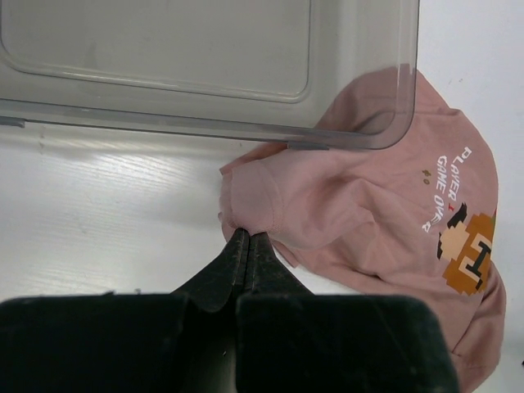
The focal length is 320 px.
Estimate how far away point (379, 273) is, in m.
0.352
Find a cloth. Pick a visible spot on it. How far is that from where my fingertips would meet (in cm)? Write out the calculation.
Where the fingertips would meet: at (251, 236), depth ~ 14.9 cm
Cloth: at (368, 205), depth ~ 34.4 cm
Forward = object depth - fingertip depth = 34.4 - 14.9 = 19.5 cm
Right of the fingertips ~ 11.8 cm
Down from the fingertips ~ -1.1 cm
Total distance = sqrt(forward**2 + right**2 + down**2) = sqrt(19.5**2 + 11.8**2 + (-1.1)**2) = 22.8 cm
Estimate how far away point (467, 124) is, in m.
0.398
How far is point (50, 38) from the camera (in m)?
0.286
